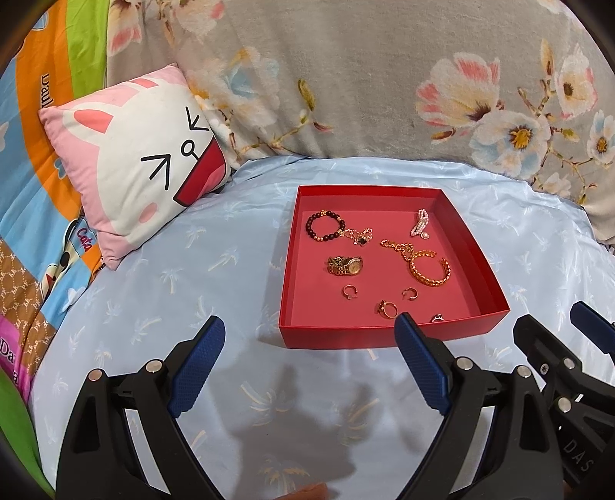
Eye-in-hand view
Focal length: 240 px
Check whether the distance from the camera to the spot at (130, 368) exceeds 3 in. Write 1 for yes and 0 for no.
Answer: 1
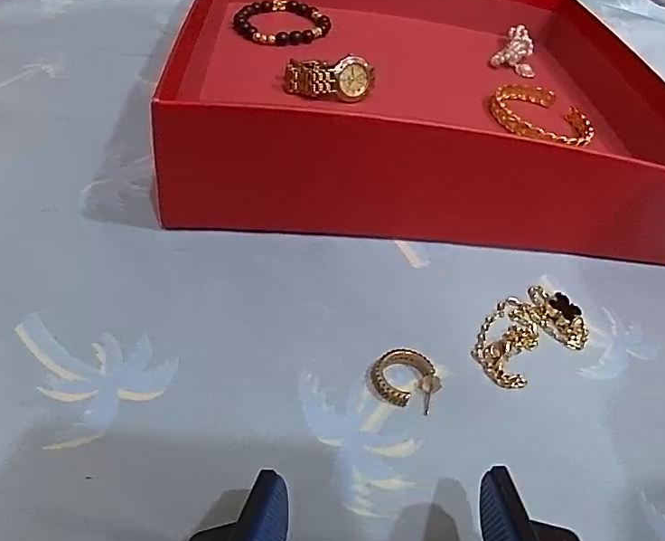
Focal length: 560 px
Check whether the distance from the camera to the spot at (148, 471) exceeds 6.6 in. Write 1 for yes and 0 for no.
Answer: 0
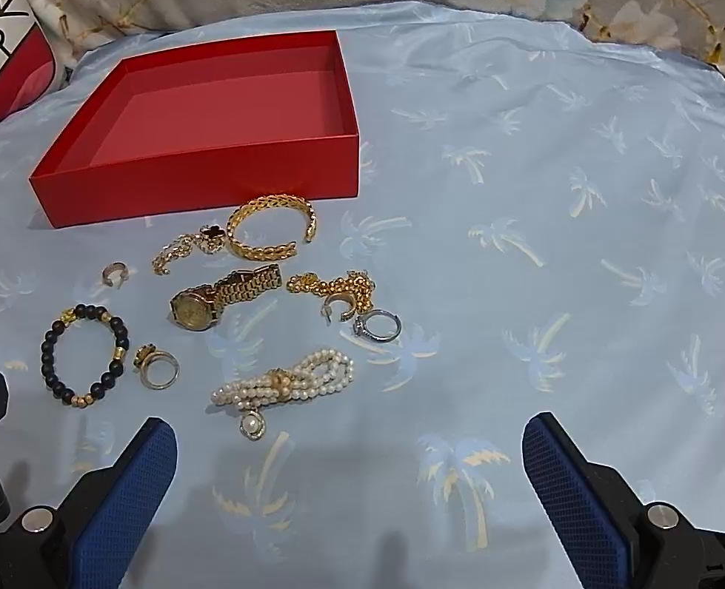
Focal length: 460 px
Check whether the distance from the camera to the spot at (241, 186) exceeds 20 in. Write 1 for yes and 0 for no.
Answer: 0
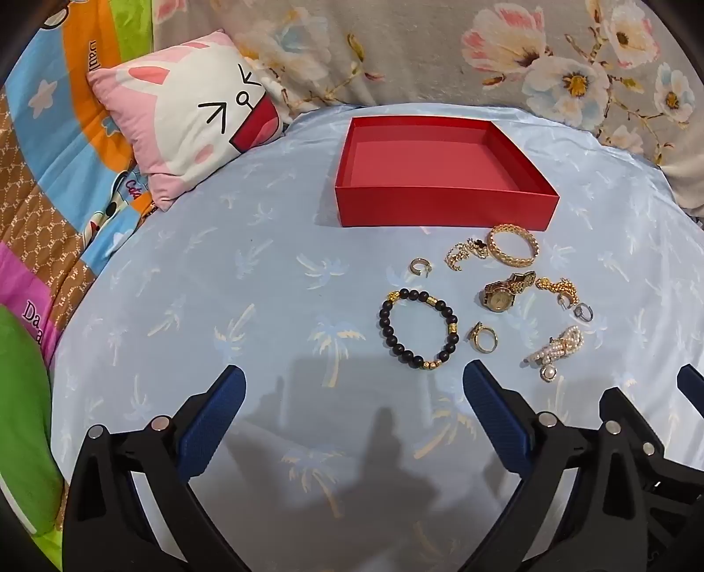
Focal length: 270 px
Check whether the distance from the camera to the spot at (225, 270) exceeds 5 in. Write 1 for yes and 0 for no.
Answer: 1
